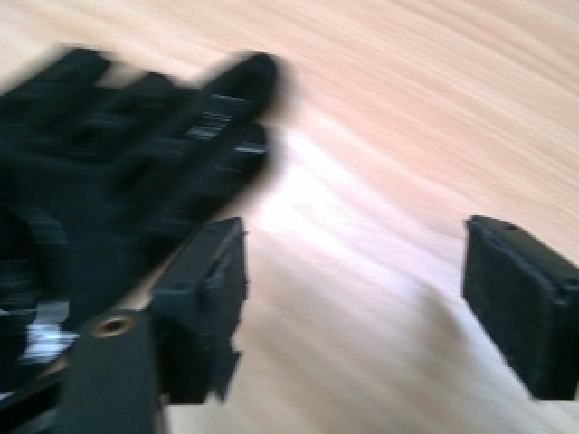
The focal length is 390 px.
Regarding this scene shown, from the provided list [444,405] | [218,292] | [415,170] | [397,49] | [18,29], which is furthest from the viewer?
[18,29]

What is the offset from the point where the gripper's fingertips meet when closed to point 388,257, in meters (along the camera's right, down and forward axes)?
(0.013, 0.006, 0.009)

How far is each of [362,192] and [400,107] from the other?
0.140ft

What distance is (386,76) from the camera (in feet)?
0.52

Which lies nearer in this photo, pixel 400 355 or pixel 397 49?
pixel 400 355

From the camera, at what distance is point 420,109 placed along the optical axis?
14.9cm

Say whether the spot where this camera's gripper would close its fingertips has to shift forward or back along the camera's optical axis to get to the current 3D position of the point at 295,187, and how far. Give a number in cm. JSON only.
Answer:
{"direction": "forward", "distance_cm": 2.4}

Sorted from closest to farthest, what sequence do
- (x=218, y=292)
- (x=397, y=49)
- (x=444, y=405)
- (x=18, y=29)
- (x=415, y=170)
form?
(x=218, y=292)
(x=444, y=405)
(x=415, y=170)
(x=397, y=49)
(x=18, y=29)

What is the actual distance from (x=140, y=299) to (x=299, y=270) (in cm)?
4.8

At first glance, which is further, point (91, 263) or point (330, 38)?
point (330, 38)

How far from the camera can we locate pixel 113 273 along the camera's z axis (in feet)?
0.39

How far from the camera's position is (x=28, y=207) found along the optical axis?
0.12m

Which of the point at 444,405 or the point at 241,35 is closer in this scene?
the point at 444,405

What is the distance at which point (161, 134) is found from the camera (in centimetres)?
13.2

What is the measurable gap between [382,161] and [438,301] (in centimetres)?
5.2

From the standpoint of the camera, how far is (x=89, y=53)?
15.3cm

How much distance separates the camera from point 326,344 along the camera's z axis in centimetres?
11.0

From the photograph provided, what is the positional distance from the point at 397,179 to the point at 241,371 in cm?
7.9

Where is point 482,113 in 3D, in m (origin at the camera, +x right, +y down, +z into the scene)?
(0.074, -0.040, 0.146)

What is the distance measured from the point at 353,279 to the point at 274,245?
1.07 inches

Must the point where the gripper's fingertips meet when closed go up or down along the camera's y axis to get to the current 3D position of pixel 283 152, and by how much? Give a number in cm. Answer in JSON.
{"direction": "up", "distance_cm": 3.0}

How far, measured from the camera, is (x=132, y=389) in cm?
5.2

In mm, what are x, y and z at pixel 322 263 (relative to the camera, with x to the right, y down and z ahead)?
(11, 14, 121)

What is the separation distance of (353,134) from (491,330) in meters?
0.09

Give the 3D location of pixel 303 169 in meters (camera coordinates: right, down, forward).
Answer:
(0.005, -0.017, 0.139)

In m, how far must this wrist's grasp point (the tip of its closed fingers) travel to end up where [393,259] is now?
0.02

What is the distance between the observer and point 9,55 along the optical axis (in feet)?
0.59
